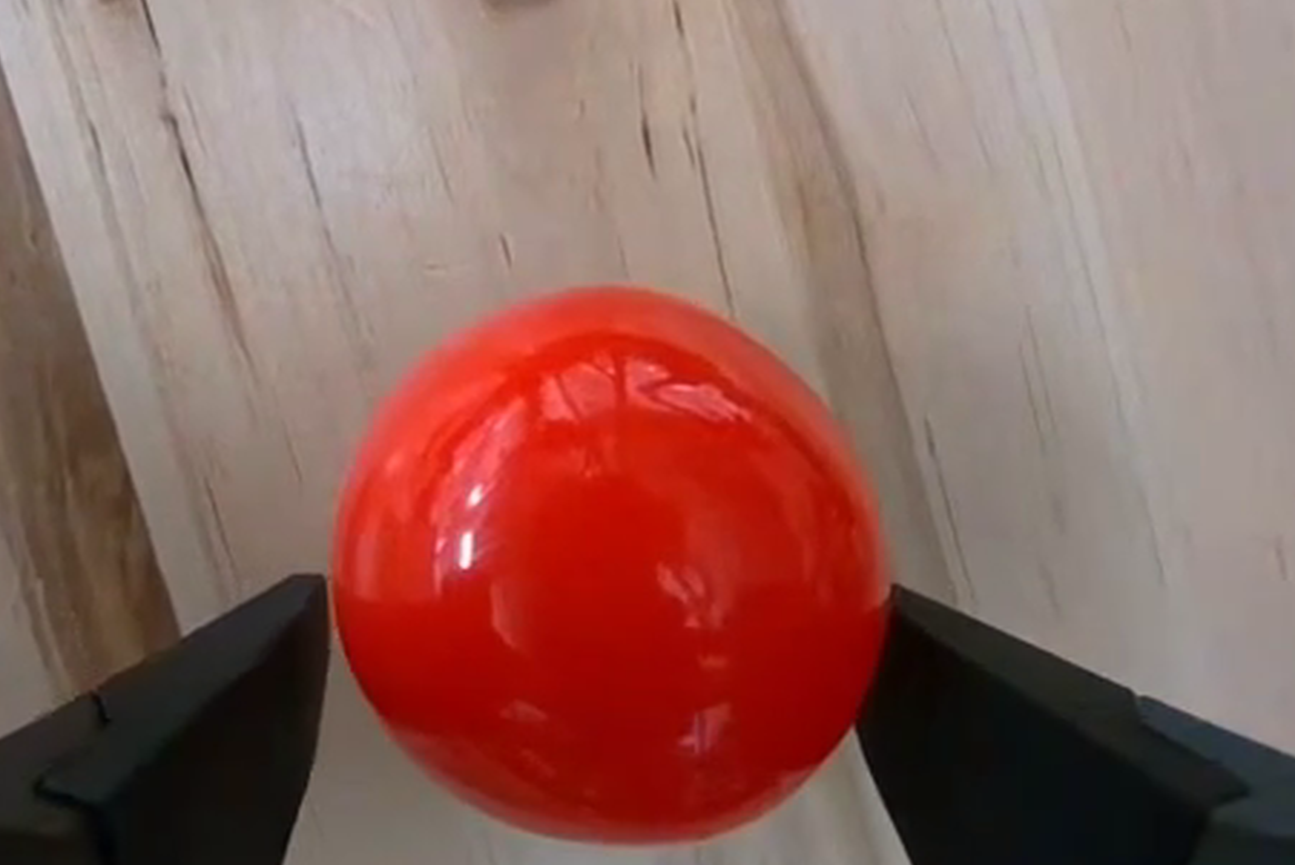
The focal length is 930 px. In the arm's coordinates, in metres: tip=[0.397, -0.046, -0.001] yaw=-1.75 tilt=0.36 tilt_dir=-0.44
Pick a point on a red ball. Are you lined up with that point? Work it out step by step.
Red ball: at (604, 561)
Spot straight below the gripper: (603, 624)
Error right in the image ≈ -0.005 m
Error up in the image ≈ 0.011 m
Image right, in the arm's axes = (cos(yaw), sin(yaw)) = (cos(-1.75), sin(-1.75)) = (-0.178, -0.984)
Image up, in the arm's axes = (-sin(yaw), cos(yaw)) = (0.984, -0.178)
Move = error right × image right + error up × image up = -0.005 × (-0.178, -0.984) + 0.011 × (0.984, -0.178) = (0.012, 0.003) m
Goal = tip + move = (0.397, -0.046) + (0.012, 0.003) = (0.409, -0.043) m
Distance to move = √(0.012² + 0.003²) = 0.012 m
Lined up (within 0.02 m)? 0.012 < 0.02, so yes
